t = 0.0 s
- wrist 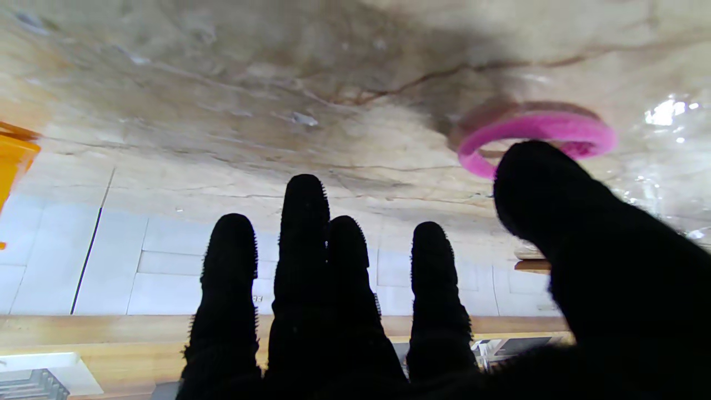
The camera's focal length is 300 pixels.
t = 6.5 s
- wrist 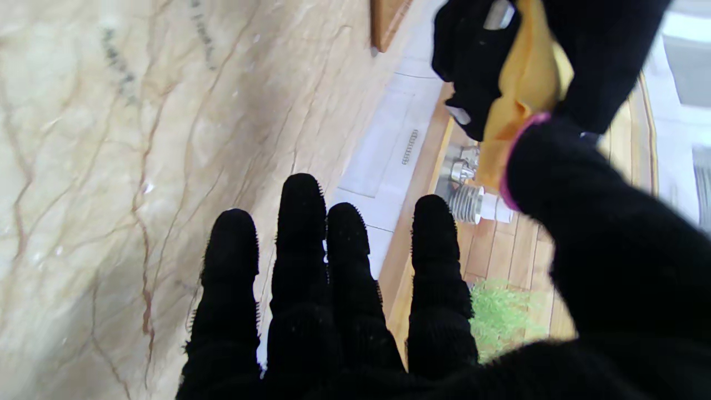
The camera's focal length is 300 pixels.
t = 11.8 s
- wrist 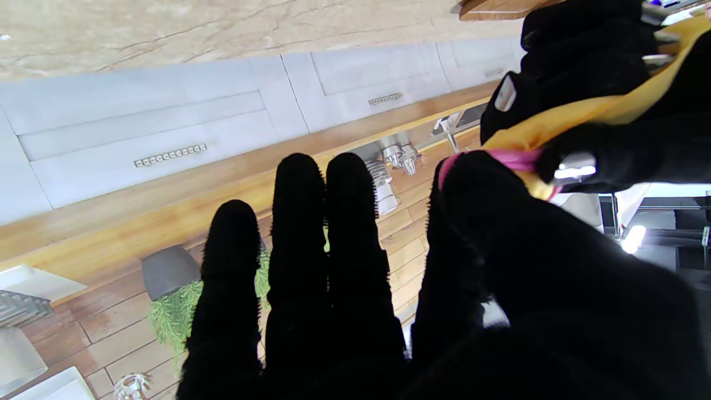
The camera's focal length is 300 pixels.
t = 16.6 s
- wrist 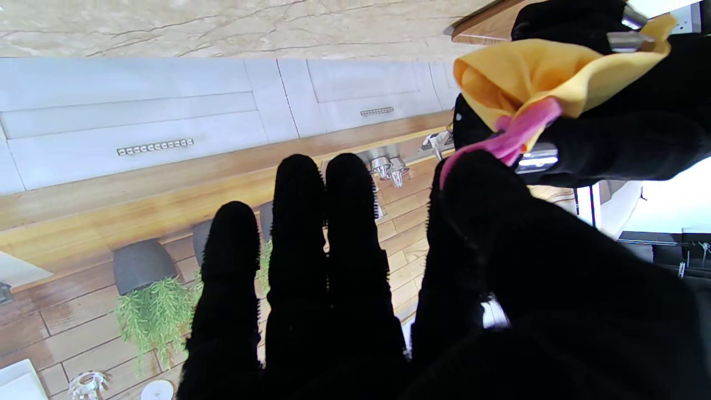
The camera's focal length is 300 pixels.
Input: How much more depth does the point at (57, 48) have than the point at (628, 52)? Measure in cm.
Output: roughly 14.6 cm
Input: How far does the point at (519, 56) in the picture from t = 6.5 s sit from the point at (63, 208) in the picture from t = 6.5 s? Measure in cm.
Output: roughly 21.4 cm
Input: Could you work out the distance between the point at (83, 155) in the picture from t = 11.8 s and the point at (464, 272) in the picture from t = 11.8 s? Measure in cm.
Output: roughly 38.5 cm
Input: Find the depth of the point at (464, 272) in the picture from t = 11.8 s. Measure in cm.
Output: roughly 11.3 cm
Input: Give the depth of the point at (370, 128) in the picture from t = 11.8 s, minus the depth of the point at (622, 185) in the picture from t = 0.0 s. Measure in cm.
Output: 38.2 cm
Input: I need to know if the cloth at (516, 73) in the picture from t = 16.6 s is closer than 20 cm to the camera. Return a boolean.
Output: true
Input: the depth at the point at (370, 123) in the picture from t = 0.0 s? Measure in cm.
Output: roughly 10.3 cm
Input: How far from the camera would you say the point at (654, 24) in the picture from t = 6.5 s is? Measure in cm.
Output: roughly 11.1 cm
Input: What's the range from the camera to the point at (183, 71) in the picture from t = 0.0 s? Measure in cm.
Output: roughly 8.4 cm
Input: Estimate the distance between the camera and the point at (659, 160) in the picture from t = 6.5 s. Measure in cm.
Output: roughly 43.6 cm
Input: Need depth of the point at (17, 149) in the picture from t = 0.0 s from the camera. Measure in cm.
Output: roughly 13.7 cm
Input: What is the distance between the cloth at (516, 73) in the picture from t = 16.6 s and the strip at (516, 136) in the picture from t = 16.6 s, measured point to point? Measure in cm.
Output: roughly 2.6 cm
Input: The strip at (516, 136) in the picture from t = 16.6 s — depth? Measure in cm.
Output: roughly 10.6 cm
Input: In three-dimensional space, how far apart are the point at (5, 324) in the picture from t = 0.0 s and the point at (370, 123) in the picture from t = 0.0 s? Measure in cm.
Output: roughly 44.3 cm
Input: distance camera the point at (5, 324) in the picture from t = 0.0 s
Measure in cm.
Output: roughly 30.3 cm
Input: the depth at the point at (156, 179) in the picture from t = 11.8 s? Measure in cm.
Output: roughly 34.9 cm
